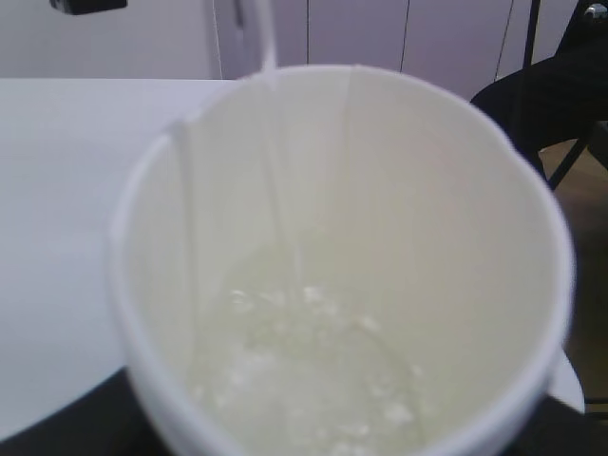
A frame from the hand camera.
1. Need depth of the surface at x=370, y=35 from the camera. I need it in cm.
Looks like 171 centimetres.
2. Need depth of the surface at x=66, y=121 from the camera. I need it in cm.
Looks like 43 centimetres.
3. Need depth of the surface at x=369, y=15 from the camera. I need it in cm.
Looks like 167 centimetres.
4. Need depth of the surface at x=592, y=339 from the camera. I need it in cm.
Looks like 121 centimetres.
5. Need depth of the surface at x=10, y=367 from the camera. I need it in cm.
Looks like 21 centimetres.
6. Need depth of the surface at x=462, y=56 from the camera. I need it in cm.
Looks like 174 centimetres.
